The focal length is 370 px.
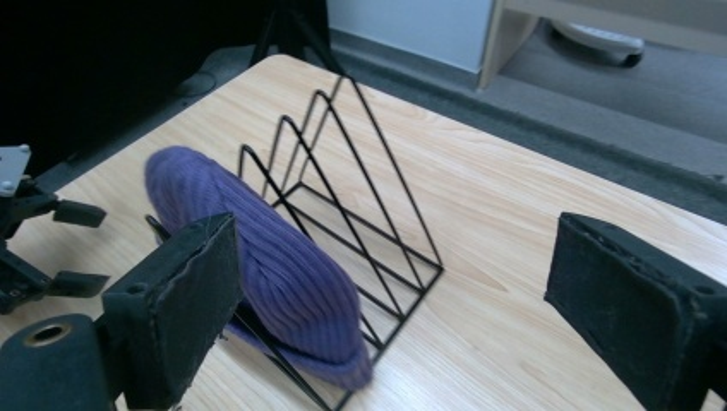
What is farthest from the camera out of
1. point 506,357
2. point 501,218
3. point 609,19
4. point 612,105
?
point 612,105

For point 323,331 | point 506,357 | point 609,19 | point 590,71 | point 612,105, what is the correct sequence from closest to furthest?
point 323,331, point 506,357, point 609,19, point 612,105, point 590,71

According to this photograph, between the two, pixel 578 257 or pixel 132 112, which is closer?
pixel 578 257

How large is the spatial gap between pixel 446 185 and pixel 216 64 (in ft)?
5.45

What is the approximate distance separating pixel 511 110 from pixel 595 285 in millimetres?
1443

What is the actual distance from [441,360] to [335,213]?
0.591ft

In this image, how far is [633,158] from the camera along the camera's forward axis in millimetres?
1201

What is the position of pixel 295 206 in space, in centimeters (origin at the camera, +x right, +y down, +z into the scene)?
(-7.4, 0.1, 41.0)

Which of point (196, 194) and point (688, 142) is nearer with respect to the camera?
point (196, 194)

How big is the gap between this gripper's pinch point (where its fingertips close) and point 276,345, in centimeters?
18.5

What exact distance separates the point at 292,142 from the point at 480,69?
1169 millimetres

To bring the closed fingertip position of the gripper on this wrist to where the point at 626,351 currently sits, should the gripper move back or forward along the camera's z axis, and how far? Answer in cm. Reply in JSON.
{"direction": "back", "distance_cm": 4.1}

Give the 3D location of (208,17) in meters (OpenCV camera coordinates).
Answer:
(-0.595, -0.722, 1.426)

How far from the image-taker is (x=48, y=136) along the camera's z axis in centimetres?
116.3

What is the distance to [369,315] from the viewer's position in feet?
1.07

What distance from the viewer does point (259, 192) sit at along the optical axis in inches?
16.75

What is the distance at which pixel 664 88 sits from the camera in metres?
1.40

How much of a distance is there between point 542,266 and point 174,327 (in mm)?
350

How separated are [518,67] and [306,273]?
1.63 metres

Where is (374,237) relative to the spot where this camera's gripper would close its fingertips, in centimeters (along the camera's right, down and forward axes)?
(0.3, 2.6, 26.6)

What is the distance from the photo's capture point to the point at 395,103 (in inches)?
20.20

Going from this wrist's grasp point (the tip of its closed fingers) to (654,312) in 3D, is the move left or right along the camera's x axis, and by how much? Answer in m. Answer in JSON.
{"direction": "right", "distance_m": 0.041}

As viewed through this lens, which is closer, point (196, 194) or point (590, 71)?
point (196, 194)

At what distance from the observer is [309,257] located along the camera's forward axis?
200 millimetres

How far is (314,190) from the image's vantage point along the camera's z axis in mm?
418

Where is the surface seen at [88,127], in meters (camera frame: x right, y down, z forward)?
(-0.926, -0.262, 1.247)

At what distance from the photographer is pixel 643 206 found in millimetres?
384
